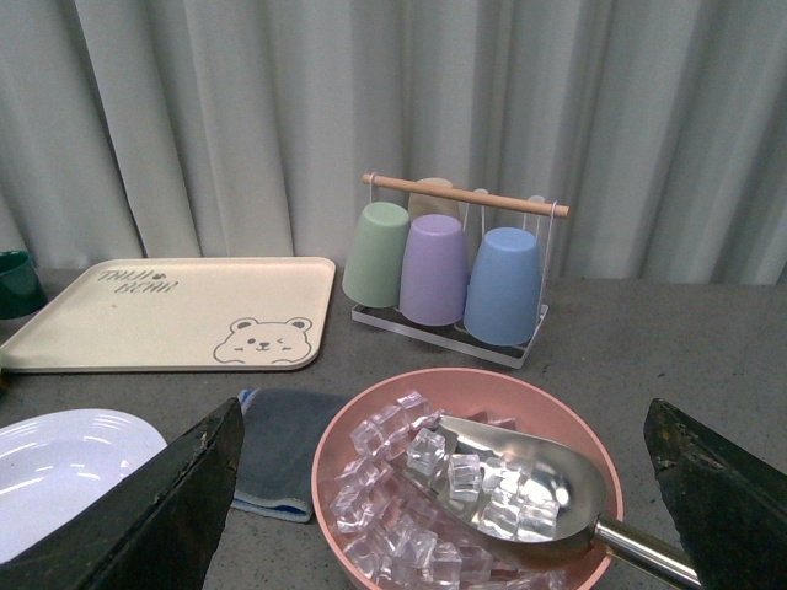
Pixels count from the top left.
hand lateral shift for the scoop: 10.0cm to the right.
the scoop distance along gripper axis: 14.4cm.
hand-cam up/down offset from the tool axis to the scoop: 18.4cm down.
